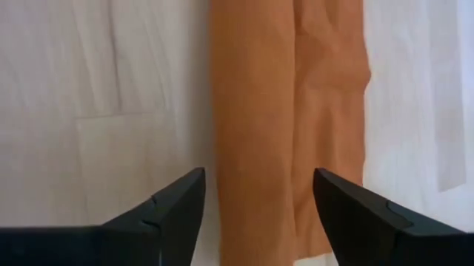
Question: which direction should the robot hand go, and how much, to face the towel @ column 285, row 126 straight on
Report lengths in metres.
Answer: 0.015 to the right, 0.013 up

Question: Along the tool's pointing axis, how far past the tip is the towel @ column 285, row 126 (metres)? Digits only.
Answer: 0.028

